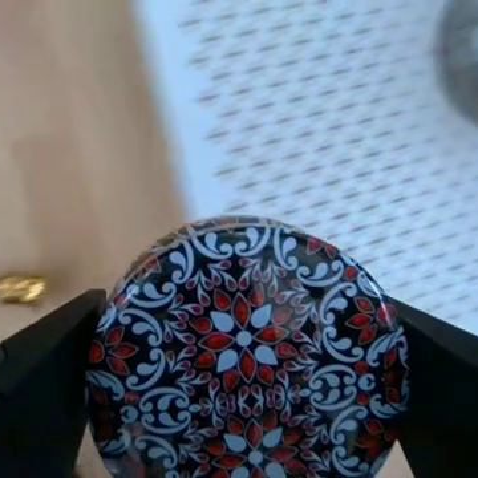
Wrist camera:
Moving the gold candle stick holder at [17, 287] toward the round patterned tin lid: is that a move to the left or to the right in this view?

right

To be at the round patterned tin lid, must the gold candle stick holder at [17, 287] go farther from the camera or closer to it?

closer

